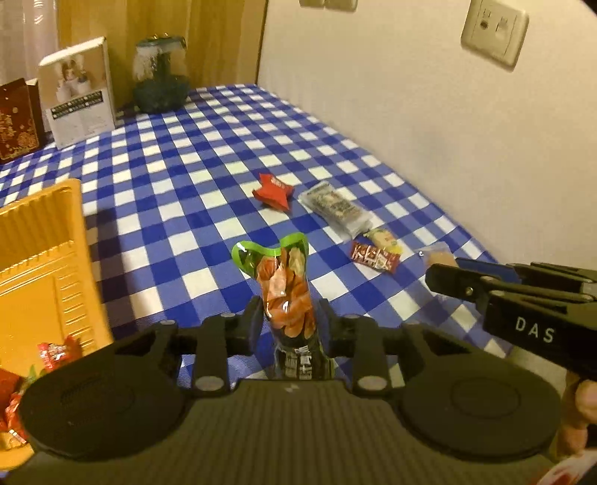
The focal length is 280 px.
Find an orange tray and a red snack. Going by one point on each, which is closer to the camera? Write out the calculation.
Orange tray: at (65, 282), depth: about 21.7 cm
Red snack: at (372, 256), depth: about 28.2 cm
Comparison: 21.7 < 28.2
Answer: orange tray
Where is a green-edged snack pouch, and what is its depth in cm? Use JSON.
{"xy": [278, 270], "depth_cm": 14.3}
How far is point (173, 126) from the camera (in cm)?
46.1
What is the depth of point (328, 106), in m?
0.52
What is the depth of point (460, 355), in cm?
6.4
